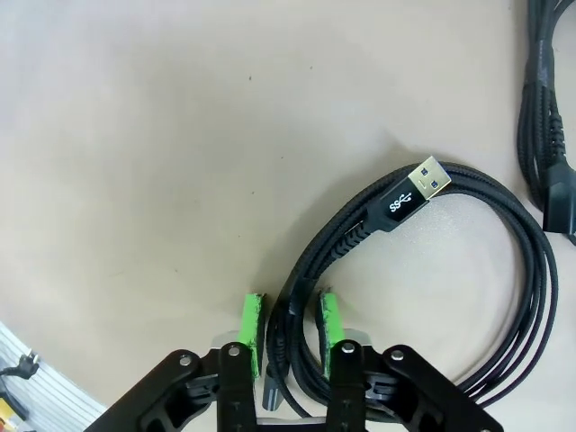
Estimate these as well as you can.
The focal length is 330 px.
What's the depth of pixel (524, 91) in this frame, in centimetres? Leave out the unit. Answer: 12.1
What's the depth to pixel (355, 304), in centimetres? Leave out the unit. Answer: 16.2
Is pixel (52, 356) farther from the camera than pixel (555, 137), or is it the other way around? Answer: pixel (52, 356)
